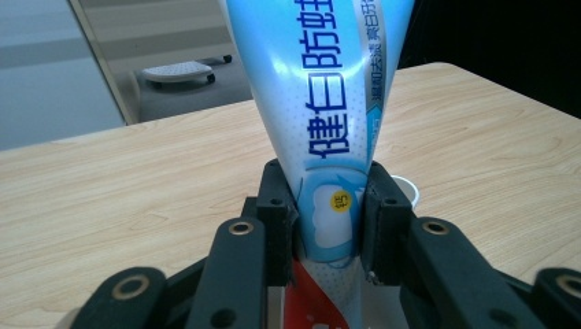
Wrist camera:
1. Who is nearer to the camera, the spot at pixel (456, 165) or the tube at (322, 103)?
The tube at (322, 103), it seems.
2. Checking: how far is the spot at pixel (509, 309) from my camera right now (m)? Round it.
Looks like 0.05m.
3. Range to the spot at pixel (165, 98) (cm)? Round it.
Around 176cm.
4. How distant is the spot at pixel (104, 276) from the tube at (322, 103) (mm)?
~228mm
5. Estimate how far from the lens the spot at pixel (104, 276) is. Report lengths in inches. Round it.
Approximately 9in.
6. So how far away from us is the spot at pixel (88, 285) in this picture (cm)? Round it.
Roughly 22cm from the viewpoint.
